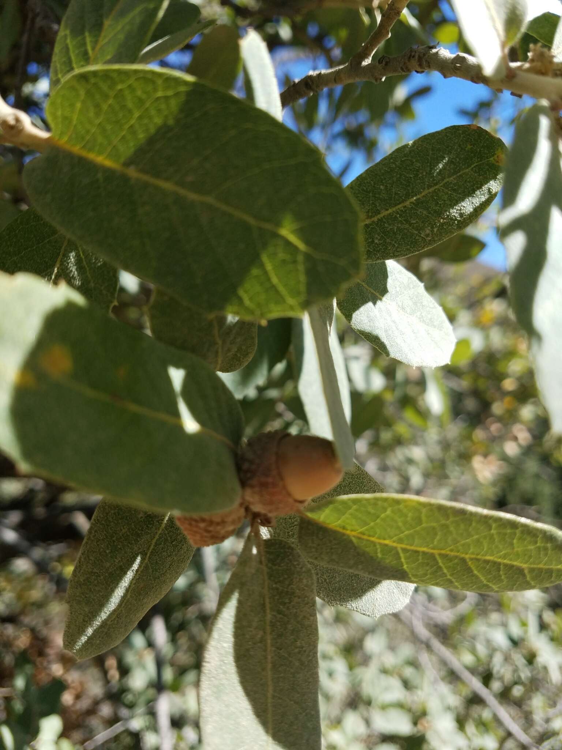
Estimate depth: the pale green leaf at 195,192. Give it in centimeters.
Roughly 13.0 centimeters.
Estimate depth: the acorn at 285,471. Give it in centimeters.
Roughly 13.6 centimeters.
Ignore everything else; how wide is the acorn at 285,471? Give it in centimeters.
Roughly 1.2 centimeters.
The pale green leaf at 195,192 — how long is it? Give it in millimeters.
Roughly 48 millimeters.
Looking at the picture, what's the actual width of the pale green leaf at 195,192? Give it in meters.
Roughly 0.028 meters.
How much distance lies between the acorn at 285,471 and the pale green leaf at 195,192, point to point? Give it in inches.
Roughly 1.6 inches.
